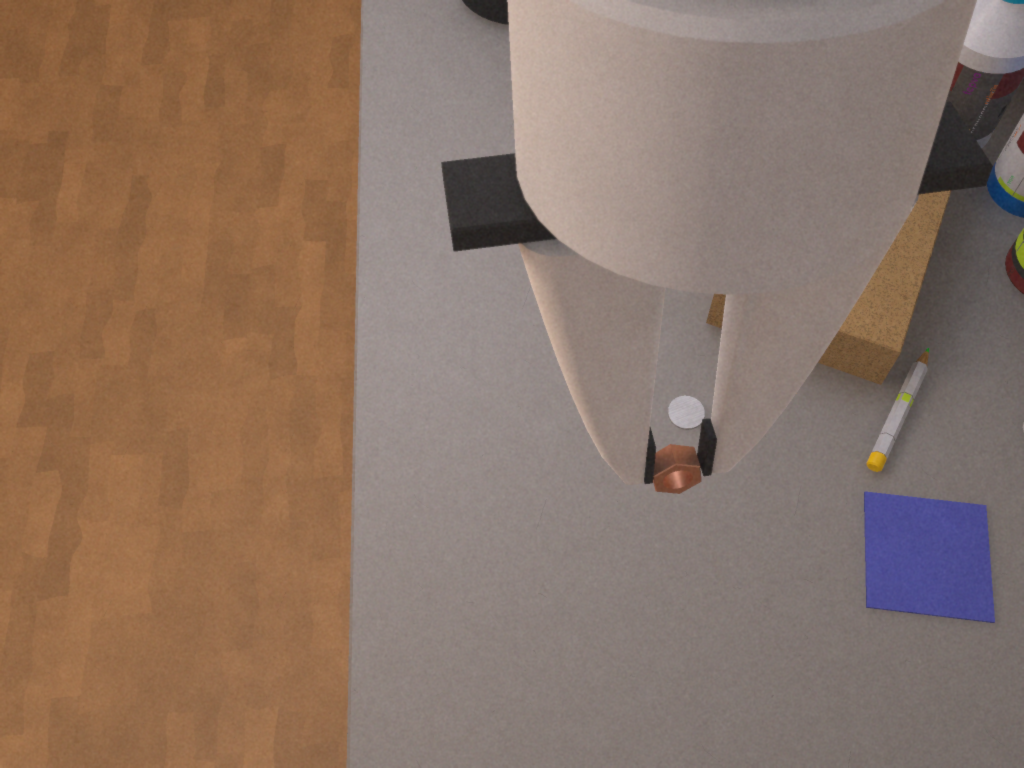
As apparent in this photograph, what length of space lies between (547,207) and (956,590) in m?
0.499

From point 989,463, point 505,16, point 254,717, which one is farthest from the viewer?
point 254,717

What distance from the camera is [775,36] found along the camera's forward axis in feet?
0.500

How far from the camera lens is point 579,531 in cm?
63.2

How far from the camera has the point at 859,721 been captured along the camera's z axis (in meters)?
0.580

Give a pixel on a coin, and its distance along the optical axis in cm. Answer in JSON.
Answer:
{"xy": [686, 412], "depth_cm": 66.4}

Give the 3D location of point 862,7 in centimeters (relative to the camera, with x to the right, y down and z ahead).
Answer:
(4.9, -5.3, 15.3)

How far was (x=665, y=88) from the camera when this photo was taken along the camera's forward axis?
162mm

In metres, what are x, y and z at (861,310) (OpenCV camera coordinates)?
(0.208, -0.044, 0.650)

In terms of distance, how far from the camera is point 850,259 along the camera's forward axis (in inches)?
7.54

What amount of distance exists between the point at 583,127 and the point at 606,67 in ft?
0.044

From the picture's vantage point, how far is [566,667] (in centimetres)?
59.6

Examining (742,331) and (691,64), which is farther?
(742,331)

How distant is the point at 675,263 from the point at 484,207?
43 millimetres

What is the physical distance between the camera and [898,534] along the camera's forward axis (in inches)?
24.65

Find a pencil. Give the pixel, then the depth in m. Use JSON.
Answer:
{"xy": [898, 413], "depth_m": 0.654}

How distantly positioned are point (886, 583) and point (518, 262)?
0.301 meters

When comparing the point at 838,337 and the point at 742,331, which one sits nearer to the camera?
the point at 742,331

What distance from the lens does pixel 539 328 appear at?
0.696 m
